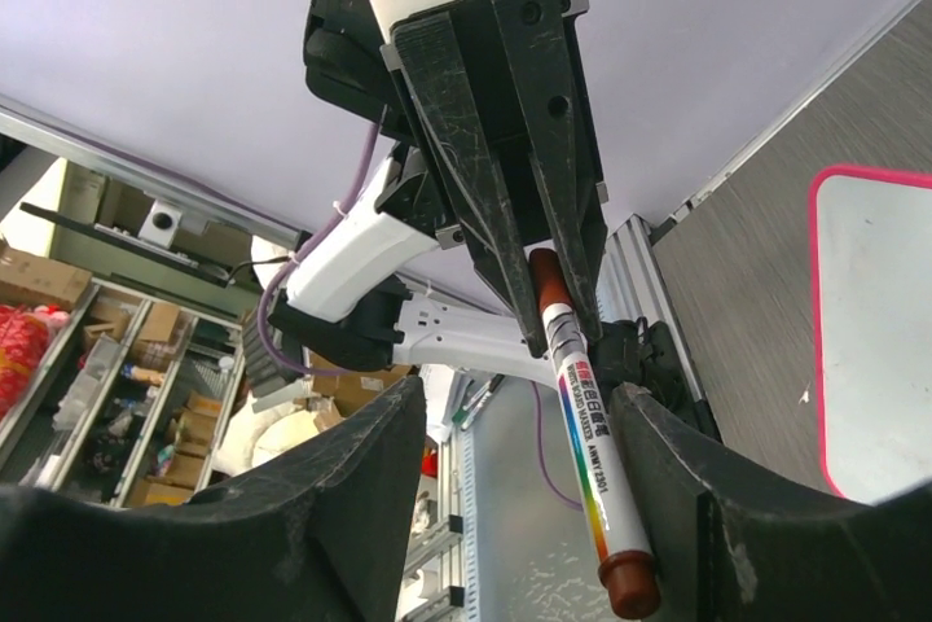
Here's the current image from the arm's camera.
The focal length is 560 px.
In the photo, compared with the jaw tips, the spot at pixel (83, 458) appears lower.
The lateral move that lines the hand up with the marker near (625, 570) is 1.9 cm to the right.
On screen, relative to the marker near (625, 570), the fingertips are higher.
